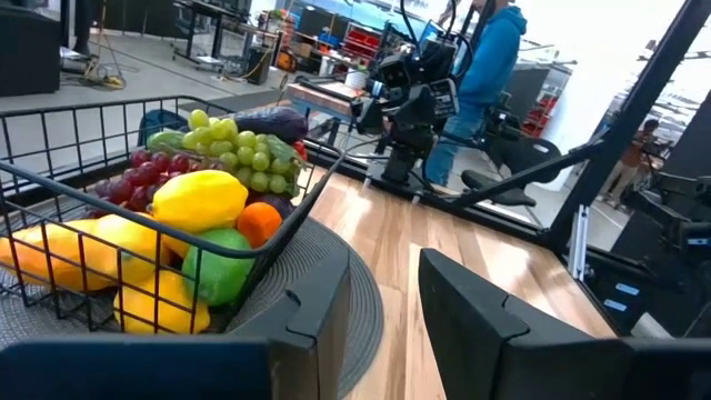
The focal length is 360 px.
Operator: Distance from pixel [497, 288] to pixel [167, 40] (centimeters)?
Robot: 651.0 cm.
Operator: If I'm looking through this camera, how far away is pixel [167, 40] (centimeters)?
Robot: 536.2 cm.
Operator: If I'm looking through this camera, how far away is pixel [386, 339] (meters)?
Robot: 0.350 m.
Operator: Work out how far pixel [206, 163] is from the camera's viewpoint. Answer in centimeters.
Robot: 33.2 cm.
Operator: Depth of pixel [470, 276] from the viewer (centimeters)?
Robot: 8.5 cm.
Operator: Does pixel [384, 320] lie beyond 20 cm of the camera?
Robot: Yes.
